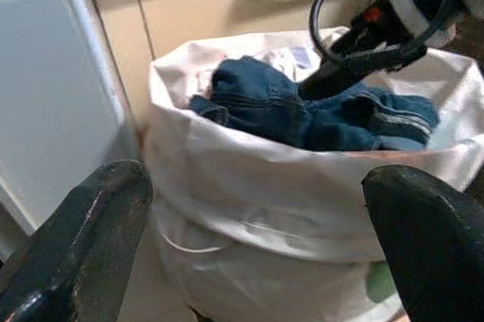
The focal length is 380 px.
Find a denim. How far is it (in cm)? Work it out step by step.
Location: (254, 100)
Edge pixels: (212, 88), (428, 138)
Size in pixels = sqrt((428 - 212)^2 + (138 - 88)^2) = 222 px
Actual size: about 22.6 cm
Distance from the camera = focal length * actual size / size in pixels = 380 * 22.6 / 222 = 38.7 cm
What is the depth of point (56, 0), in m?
0.299
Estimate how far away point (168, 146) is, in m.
0.363
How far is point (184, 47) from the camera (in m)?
0.475
